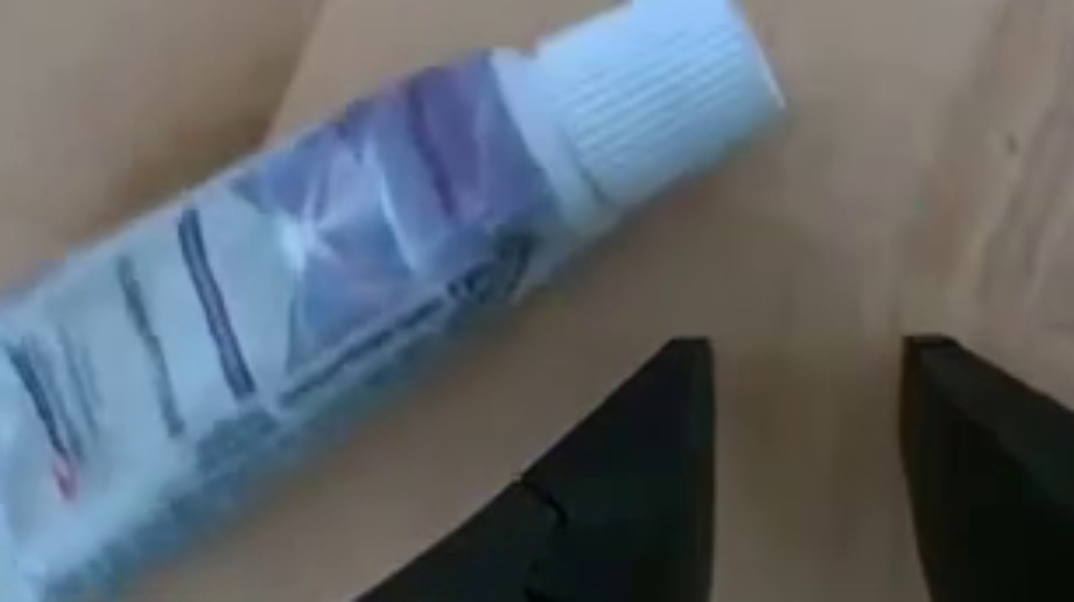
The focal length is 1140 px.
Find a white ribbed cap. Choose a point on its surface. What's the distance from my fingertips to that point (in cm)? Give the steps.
Where the fingertips would meet: pixel (803, 380), depth: about 10.9 cm
White ribbed cap: pixel (662, 89), depth: about 10.0 cm
Forward = object depth - fingertip depth = 10.0 - 10.9 = -0.9 cm
Right of the fingertips: about -1.3 cm
Down from the fingertips: about -2.7 cm
Total distance = sqrt(forward^2 + right^2 + down^2) = sqrt((-0.9)^2 + (-1.3)^2 + (-2.7)^2) = 3.1 cm
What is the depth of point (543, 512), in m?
0.07
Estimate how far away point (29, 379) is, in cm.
10.1
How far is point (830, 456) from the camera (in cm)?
11.2
